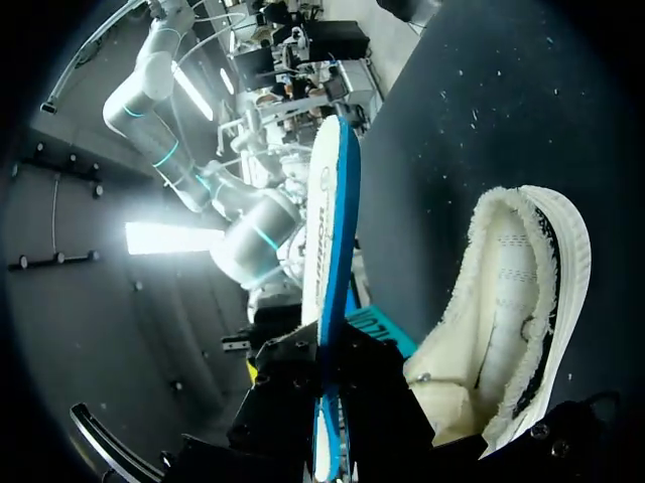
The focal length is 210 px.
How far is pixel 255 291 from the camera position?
335 mm

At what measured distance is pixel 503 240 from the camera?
9.5 centimetres

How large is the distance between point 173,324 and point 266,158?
2.973 metres

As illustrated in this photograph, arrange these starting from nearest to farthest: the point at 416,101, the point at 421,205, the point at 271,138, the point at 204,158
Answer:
the point at 416,101
the point at 421,205
the point at 271,138
the point at 204,158

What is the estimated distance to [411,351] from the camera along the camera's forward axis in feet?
1.075

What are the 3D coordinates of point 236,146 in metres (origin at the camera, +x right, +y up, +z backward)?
(-0.617, 0.678, -1.206)

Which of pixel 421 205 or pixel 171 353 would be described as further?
pixel 171 353

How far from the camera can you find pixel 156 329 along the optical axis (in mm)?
2141

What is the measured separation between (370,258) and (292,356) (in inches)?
20.24

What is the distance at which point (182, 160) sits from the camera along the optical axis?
456 millimetres

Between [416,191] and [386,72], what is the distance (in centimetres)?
172.8

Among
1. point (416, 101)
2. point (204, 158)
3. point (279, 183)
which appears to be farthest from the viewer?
point (204, 158)

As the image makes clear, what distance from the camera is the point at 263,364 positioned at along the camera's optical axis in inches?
2.74

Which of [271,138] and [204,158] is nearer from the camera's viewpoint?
[271,138]

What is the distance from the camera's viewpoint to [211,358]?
3345 mm

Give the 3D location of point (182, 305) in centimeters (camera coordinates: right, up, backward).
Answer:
(-248.6, -97.5, -291.3)

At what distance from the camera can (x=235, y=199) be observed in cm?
42.4

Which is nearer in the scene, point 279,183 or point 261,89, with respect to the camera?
point 279,183

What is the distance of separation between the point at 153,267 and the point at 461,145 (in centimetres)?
350.7

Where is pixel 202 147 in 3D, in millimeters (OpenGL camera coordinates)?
(-3140, 2495, -4157)

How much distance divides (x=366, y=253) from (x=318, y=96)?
76.71 inches

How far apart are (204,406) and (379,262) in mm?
4197

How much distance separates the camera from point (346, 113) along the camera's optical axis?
6.362ft
